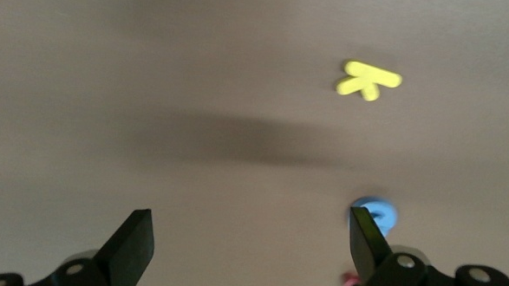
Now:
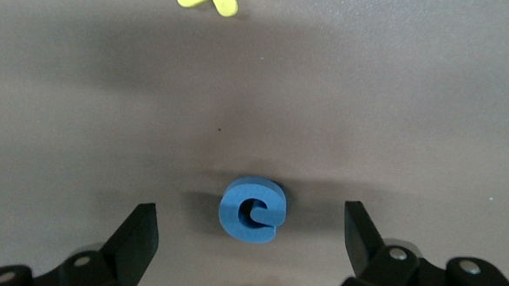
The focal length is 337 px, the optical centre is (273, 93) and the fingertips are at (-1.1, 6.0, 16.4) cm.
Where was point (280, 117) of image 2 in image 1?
[398, 161]
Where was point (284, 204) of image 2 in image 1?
[395, 216]
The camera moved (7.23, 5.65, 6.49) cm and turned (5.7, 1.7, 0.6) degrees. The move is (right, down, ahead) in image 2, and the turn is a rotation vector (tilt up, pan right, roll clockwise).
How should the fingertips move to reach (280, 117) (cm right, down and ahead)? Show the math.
Same point in image 1: (398, 161)
Lens distortion: small
Corrected for the turn = (398, 161) rotated by (-5.7, -1.7, -0.6) degrees = (391, 194)
Shift in x = 391 − 280 = 111 px
Pixels from centre = 391 − 273 = 118 px
Depth = (focal length × move right − pixels from centre × move ahead) / shift = (337 × 7.23 − 118 × 6.49) / 111 = (2436.51 − 765.82) / 111 = 1670.69 / 111 = 15.1 cm
Right of the camera = (x − centre x) × depth / focal length = (280 − 273) × 15.1 / 337 = 0.3 cm
Down from the camera = (y − centre y) × depth / focal length = (117 − 93) × 15.1 / 337 = 1.1 cm
From the fingertips = (right, down, depth) − fingertips = (0.3, 1.1, 15.1) − (-1.1, 6.0, 16.4) = (1.4, -4.9, -1.3) cm
Between the fingers? no
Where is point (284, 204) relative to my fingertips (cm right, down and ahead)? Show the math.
Same point in image 1: (395, 216)
Lens distortion: small
Corrected for the turn = (395, 216) rotated by (-5.7, -1.7, -0.6) degrees = (390, 253)
Shift in x = 390 − 284 = 106 px
Pixels from centre = 390 − 273 = 117 px
Depth = (focal length × move right − pixels from centre × move ahead) / shift = (337 × 7.23 − 117 × 6.49) / 106 = (2436.51 − 759.33) / 106 = 1677.18 / 106 = 15.8 cm
Right of the camera = (x − centre x) × depth / focal length = (284 − 273) × 15.8 / 337 = 0.5 cm
Down from the camera = (y − centre y) × depth / focal length = (204 − 93) × 15.8 / 337 = 5.2 cm
From the fingertips = (right, down, depth) − fingertips = (0.5, 5.2, 15.8) − (-1.1, 6.0, 16.4) = (1.6, -0.8, -0.6) cm
Between the fingers? yes
